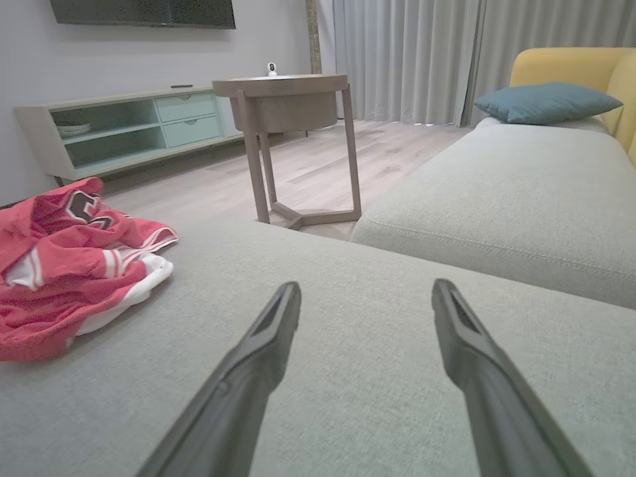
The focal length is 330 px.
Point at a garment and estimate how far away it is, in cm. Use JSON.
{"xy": [56, 264], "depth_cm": 30.0}
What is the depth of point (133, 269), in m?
0.351
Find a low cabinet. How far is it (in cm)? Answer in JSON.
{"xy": [129, 126], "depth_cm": 190.1}
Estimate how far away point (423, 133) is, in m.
3.126
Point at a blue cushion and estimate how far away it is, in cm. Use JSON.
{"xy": [543, 102], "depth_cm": 136.1}
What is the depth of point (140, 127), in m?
1.918
